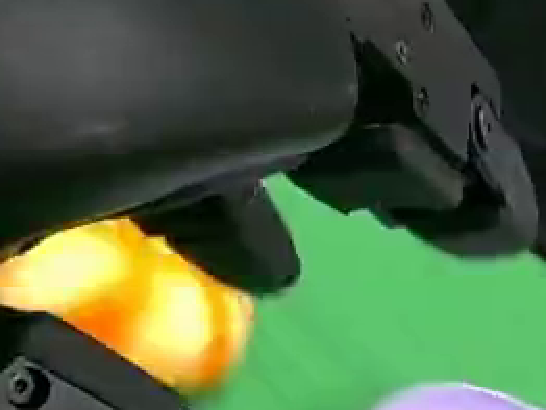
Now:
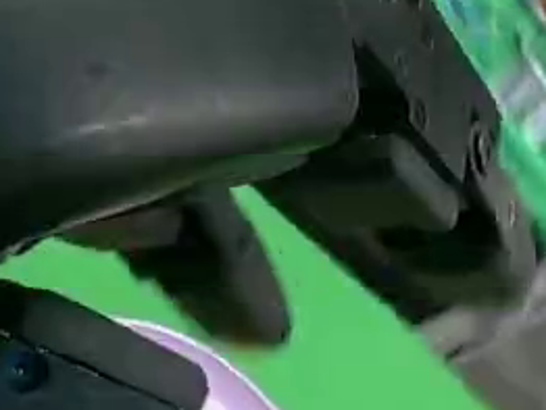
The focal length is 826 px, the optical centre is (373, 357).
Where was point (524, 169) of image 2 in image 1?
out of view
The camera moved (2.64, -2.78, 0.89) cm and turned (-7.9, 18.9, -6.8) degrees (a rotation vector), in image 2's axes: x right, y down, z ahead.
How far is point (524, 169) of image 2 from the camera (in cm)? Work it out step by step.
Match in image 1: out of view, so can't triangulate
Estimated depth ≈ 102.2 cm
